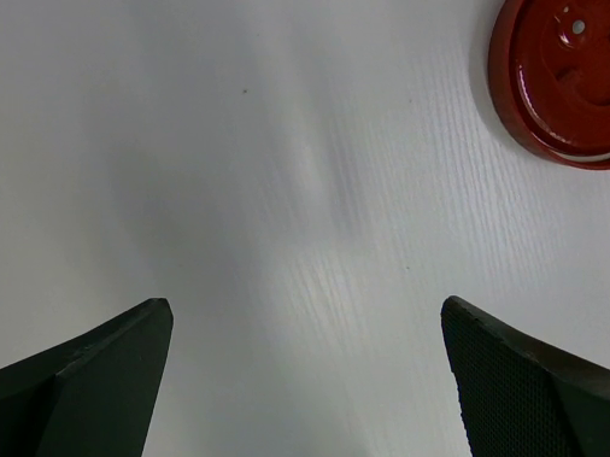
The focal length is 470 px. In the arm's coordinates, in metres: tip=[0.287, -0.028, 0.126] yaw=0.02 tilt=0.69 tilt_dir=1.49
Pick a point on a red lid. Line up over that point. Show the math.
Red lid: pixel (584, 58)
Where the gripper would land: (288, 246)
Error right in the picture ≈ 0.157 m
Error up in the picture ≈ 0.098 m
Picture right, in the arm's axes = (cos(yaw), sin(yaw)) = (cos(0.02), sin(0.02)) = (1.000, 0.020)
Picture up, in the arm's axes = (-sin(yaw), cos(yaw)) = (-0.020, 1.000)
Move = error right * picture right + error up * picture up = 0.157 * (1.000, 0.020) + 0.098 * (-0.020, 1.000) = (0.155, 0.101) m
Goal = tip + move = (0.287, -0.028) + (0.155, 0.101) = (0.442, 0.073) m
Length of the move = sqrt(0.155^2 + 0.101^2) = 0.185 m
Lined up before moving (within 0.02 m)? 0.185 >= 0.02, so no
